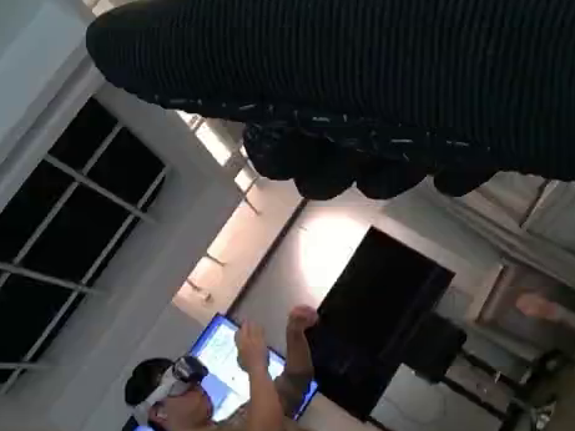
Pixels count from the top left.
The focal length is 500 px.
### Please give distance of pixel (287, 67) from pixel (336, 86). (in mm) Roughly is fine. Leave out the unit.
8

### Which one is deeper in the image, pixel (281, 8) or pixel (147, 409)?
pixel (147, 409)

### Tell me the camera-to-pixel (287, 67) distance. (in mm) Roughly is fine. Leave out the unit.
71

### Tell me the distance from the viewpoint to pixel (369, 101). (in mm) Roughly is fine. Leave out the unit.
67

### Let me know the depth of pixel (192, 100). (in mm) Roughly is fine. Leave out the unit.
83

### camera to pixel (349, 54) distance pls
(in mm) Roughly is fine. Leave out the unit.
66

